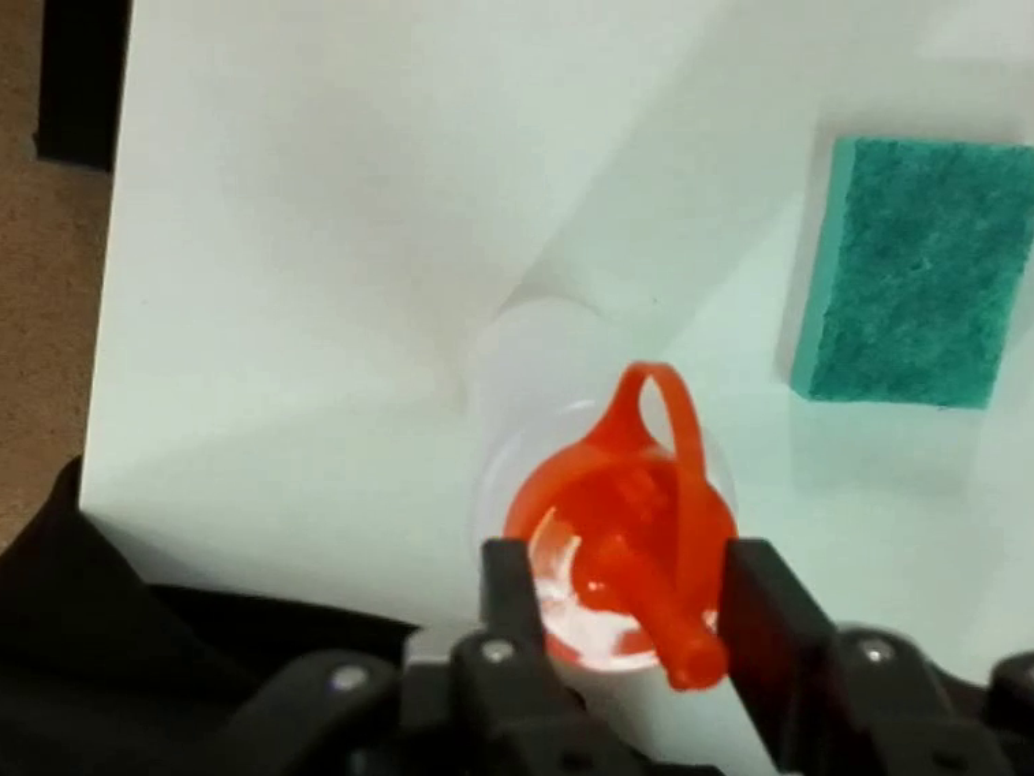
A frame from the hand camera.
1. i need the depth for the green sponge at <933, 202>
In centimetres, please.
30.9 cm
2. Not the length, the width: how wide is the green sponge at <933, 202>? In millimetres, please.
62 mm
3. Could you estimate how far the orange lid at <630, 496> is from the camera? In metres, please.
0.186 m
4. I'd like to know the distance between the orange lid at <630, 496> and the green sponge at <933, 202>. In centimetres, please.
19.2 cm
